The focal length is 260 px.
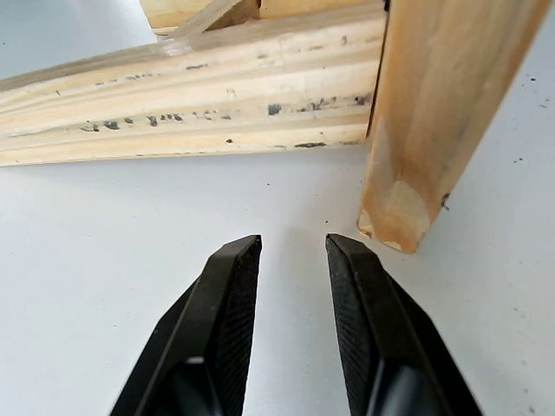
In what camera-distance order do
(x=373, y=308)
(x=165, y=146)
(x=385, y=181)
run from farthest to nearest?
(x=165, y=146), (x=385, y=181), (x=373, y=308)

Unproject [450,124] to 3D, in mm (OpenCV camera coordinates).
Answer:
(41, -25, 65)

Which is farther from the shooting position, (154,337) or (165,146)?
(165,146)

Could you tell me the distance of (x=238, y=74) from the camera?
3.25 inches

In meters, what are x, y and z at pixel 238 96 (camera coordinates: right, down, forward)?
(-0.016, -0.043, 0.089)

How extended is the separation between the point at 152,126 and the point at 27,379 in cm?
11.5

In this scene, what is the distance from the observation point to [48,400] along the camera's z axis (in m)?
0.099

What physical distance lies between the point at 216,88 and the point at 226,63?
1.0cm

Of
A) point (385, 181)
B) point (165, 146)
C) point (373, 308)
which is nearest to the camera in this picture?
point (373, 308)

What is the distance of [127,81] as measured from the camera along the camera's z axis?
98 millimetres

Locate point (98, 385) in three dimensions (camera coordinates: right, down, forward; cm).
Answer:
(-7.1, 6.1, 10.0)

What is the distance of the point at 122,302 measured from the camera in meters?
0.116

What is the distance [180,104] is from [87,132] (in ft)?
0.213

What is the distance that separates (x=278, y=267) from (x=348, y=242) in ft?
0.129

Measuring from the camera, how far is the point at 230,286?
65mm

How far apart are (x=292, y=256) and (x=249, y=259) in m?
0.037

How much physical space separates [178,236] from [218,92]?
7.0cm

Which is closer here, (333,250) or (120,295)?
(333,250)

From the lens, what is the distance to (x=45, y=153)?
153mm

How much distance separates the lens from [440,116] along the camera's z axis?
65 mm

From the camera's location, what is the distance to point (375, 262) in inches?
2.78

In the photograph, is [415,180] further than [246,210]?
No

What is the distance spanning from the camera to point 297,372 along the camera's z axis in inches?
3.41
